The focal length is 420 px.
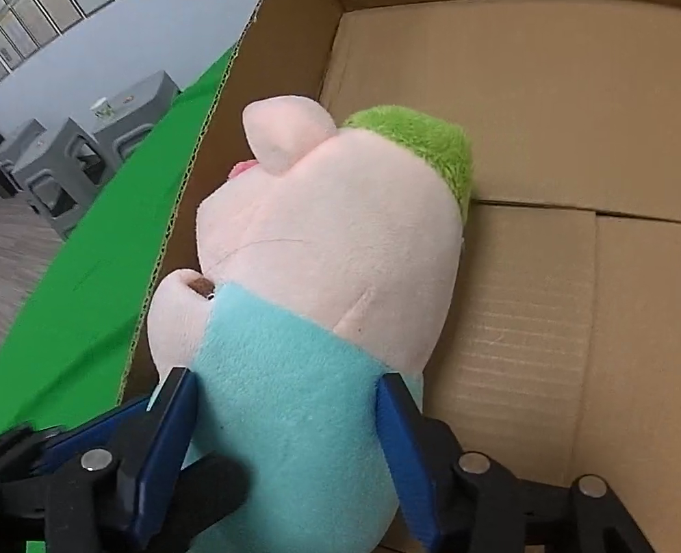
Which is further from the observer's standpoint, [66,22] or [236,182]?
[66,22]

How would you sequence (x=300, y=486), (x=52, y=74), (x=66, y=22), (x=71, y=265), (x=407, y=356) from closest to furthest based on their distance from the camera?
(x=300, y=486) < (x=407, y=356) < (x=71, y=265) < (x=66, y=22) < (x=52, y=74)

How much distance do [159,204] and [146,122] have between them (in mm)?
1134

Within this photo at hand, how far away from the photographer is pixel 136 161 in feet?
1.56

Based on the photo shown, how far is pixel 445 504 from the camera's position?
7.2 centimetres

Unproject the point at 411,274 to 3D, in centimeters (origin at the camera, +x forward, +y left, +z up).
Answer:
(13.6, -2.3, 0.1)

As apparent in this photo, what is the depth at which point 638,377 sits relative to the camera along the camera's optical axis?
153 mm

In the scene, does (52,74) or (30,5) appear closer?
(30,5)

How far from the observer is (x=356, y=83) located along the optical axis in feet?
0.89

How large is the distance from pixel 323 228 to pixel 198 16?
1530 mm

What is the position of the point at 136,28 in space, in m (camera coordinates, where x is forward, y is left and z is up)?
(1.340, 0.796, 1.015)

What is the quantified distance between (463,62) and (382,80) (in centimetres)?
5.7

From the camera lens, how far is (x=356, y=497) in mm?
114

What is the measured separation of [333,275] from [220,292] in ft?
0.12

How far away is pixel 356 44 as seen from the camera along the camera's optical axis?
0.29m

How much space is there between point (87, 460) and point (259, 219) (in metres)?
0.09

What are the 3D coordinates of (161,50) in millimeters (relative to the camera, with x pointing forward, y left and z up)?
(1421, 702, 929)

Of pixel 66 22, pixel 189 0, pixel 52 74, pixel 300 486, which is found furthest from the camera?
pixel 52 74

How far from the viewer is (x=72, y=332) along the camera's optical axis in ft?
1.07

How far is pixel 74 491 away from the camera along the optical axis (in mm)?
59

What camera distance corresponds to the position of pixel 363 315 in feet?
0.41

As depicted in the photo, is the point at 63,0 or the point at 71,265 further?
the point at 63,0

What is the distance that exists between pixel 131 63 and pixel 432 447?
1.96 metres
